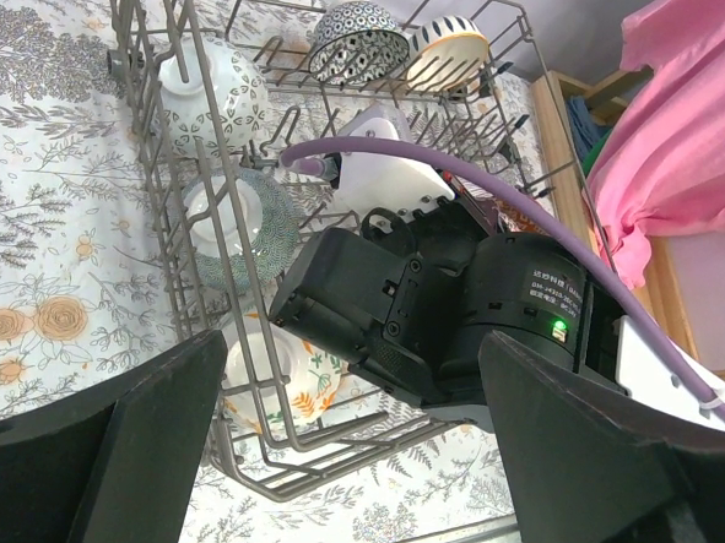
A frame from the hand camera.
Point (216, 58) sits 0.415 metres from the camera.
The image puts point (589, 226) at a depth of 0.756 metres.
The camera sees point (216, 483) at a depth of 0.433 metres.
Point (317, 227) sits 0.564 metres from the camera.
